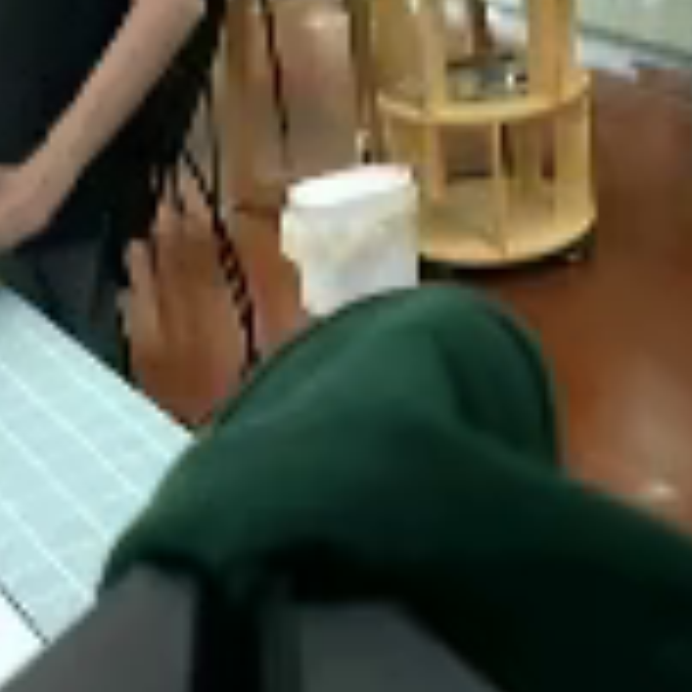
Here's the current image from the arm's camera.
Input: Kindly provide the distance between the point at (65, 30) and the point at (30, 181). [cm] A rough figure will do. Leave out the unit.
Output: 17
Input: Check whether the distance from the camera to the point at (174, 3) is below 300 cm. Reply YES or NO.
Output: YES
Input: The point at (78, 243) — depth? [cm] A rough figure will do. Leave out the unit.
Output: 187
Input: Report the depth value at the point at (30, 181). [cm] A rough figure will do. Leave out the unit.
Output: 167
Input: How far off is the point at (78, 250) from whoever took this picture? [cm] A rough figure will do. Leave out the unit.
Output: 187
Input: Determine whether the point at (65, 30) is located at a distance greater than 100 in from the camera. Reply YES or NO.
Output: NO
